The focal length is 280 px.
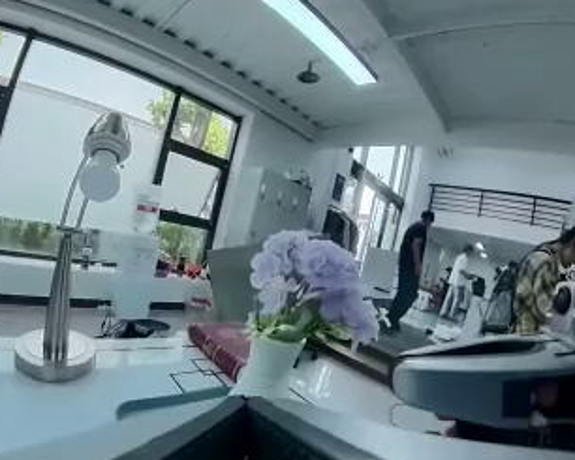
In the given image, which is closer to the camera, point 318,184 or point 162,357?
point 162,357

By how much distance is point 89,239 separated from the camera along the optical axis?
2538 mm

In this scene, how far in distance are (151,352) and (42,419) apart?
299 mm

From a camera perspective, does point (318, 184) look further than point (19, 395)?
Yes

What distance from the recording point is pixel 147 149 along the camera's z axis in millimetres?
2886

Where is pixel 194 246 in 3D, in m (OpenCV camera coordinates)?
(-1.201, 0.210, 3.528)

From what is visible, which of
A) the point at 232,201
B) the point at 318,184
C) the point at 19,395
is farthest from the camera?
the point at 318,184

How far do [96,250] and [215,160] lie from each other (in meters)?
1.83

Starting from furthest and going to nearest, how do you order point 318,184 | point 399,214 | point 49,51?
1. point 399,214
2. point 318,184
3. point 49,51

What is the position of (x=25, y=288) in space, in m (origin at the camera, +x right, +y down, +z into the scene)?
(-2.358, 0.486, 1.881)

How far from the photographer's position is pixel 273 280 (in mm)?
244

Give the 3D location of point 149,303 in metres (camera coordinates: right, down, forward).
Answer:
(-1.337, 0.707, 2.480)

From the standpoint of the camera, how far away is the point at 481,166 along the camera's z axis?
16.095 feet

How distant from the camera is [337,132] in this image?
4111 mm

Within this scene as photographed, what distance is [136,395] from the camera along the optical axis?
14.94 inches

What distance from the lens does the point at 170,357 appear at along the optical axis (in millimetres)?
546

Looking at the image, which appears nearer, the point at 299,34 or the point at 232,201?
the point at 299,34

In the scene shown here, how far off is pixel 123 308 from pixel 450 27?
353.2 centimetres

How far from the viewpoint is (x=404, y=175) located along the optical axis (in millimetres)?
5301

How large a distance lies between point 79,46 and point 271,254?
3.37 meters

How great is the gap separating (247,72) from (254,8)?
3.493 ft

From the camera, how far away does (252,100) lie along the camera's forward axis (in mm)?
3384

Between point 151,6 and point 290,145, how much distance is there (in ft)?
8.06
